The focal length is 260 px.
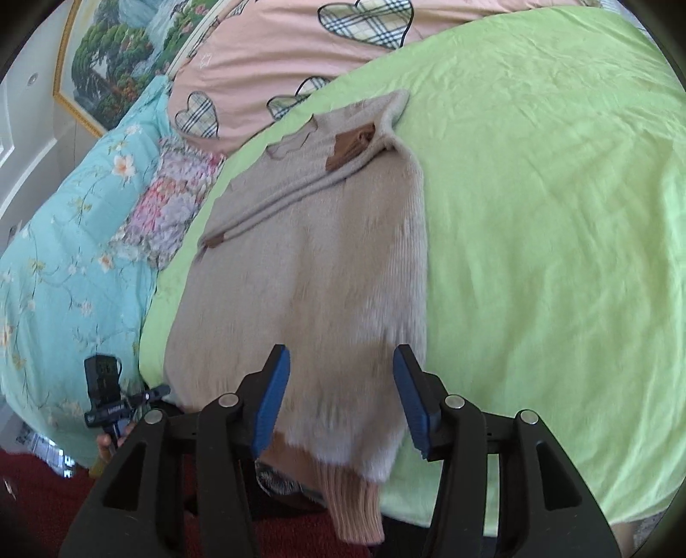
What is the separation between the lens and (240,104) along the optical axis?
0.578 meters

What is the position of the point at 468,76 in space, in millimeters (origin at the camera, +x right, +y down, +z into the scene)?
(182, -293, 254)

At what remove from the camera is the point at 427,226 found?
173 millimetres

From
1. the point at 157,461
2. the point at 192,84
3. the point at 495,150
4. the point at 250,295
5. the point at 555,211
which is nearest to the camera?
the point at 157,461

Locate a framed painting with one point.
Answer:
(116, 56)

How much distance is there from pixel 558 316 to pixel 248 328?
27.2 centimetres

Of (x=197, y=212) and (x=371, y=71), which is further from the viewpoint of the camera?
(x=197, y=212)

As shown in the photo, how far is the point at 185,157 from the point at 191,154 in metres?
0.030

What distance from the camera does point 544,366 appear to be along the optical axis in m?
0.085

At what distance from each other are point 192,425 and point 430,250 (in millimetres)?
156

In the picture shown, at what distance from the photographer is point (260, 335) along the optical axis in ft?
0.838

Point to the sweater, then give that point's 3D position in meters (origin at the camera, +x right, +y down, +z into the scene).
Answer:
[308,266], at (-0.031, -0.017, 0.259)

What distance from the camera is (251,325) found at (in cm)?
27.2

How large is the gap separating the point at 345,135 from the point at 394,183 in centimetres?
17.2

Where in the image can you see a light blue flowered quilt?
(73, 240)

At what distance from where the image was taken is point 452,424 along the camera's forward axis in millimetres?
69

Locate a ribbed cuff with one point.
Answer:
[355, 501]

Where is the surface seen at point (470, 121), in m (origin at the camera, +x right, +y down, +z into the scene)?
(0.133, -0.165, 0.208)

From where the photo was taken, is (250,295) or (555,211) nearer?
(555,211)

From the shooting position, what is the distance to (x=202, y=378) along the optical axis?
0.287 metres

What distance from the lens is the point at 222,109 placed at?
59.6 centimetres
